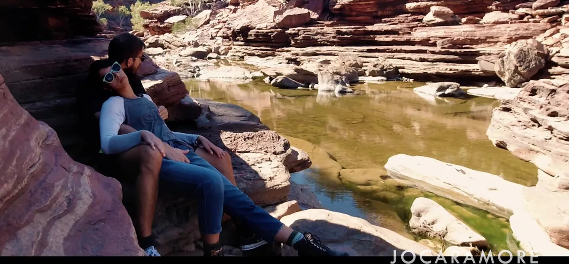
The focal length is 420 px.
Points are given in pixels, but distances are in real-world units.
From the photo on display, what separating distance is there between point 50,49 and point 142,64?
0.92 meters

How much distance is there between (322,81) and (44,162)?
1099 cm

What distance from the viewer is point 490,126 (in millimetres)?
7348

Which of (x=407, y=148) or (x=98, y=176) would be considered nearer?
(x=98, y=176)

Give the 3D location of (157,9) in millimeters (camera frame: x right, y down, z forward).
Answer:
(-11811, -11377, 38906)

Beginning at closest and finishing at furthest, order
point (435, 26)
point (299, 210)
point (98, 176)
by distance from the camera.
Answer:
point (98, 176)
point (299, 210)
point (435, 26)

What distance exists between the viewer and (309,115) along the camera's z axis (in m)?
9.27

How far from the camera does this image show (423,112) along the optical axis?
9.39 metres

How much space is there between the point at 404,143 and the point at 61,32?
5304mm

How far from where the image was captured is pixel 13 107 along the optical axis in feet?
6.41

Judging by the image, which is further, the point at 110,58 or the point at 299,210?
the point at 299,210

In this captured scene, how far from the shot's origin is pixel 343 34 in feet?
60.6

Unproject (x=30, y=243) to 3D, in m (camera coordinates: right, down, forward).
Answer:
(-0.92, 0.40, 1.51)

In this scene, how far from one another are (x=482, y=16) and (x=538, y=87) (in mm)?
11313

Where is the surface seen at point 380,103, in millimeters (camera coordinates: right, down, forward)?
(2378, -692, 10328)

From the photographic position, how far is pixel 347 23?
20000 mm

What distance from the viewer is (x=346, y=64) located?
1534cm

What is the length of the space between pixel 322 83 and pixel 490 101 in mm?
4542

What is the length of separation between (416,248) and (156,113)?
6.49ft

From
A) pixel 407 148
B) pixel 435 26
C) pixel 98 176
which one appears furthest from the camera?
pixel 435 26

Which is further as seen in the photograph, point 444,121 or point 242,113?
point 444,121

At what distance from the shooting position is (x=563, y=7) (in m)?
13.3

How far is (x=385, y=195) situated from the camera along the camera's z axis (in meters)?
4.93
